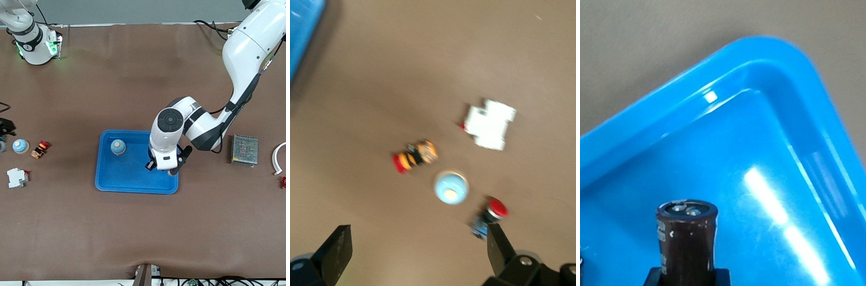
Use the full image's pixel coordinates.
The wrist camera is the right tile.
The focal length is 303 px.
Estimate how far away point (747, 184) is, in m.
0.202
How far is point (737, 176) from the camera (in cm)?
20.0
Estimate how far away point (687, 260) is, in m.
0.137
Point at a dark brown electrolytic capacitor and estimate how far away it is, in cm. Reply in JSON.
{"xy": [687, 257], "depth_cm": 13.7}
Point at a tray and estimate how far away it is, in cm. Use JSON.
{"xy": [783, 187], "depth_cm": 20.4}
